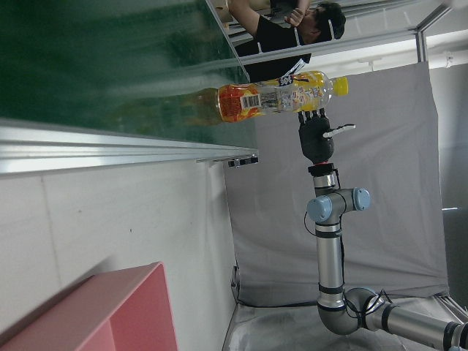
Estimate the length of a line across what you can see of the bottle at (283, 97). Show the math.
Physical size ≈ 5.7 cm
Edge pixels: (280, 78), (285, 110)
Apparent size = √((285 − 280)² + (110 − 78)²) = 32 px
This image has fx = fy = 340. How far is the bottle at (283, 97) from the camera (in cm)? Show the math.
Depth = focal length × physical size / apparent size = 340 × 5.7 / 32 = 60.6 cm
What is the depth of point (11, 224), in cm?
37.0
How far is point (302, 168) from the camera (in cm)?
152.1
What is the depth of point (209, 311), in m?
1.07
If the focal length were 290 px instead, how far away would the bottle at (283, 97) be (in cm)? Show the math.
Depth = focal length × physical size / apparent size = 290 × 5.7 / 32 = 51.7 cm
